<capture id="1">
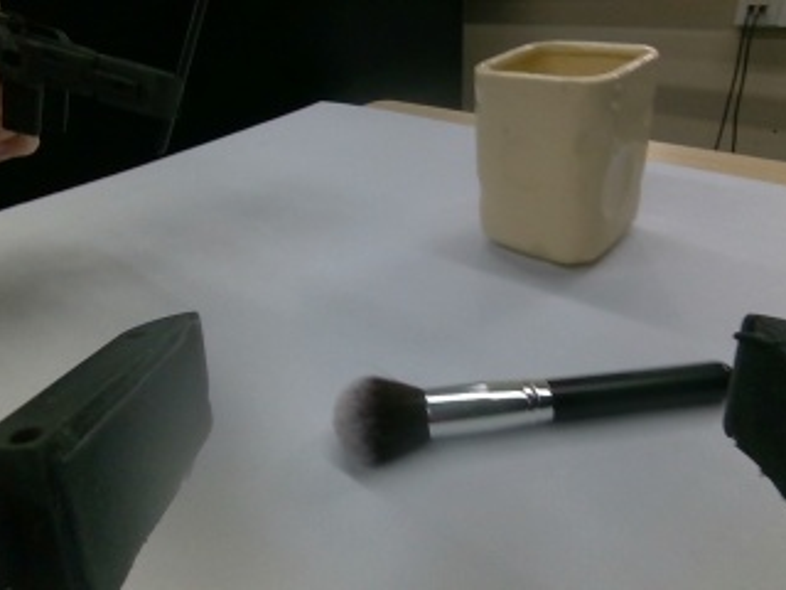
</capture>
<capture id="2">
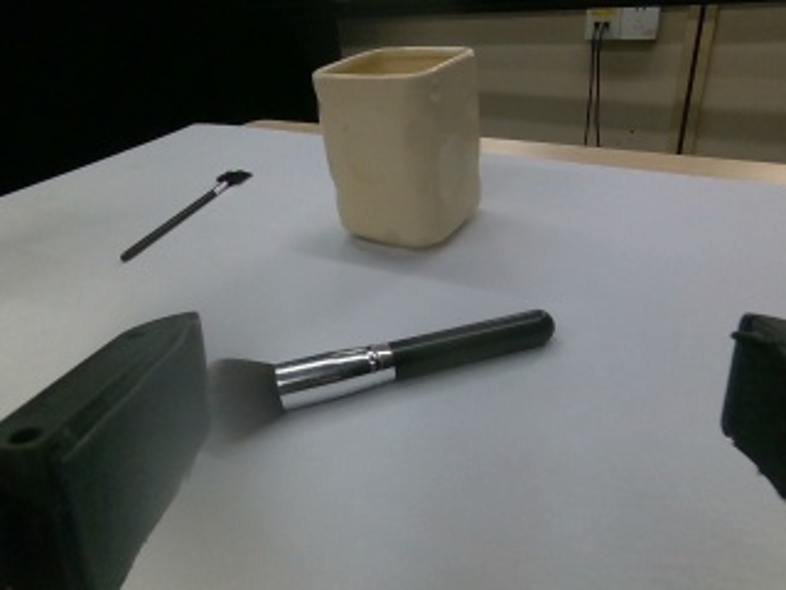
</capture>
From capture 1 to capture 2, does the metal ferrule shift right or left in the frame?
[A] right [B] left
[B]
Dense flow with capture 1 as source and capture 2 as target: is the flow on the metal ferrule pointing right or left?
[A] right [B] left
[B]
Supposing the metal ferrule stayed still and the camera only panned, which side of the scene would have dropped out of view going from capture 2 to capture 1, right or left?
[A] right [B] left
[A]
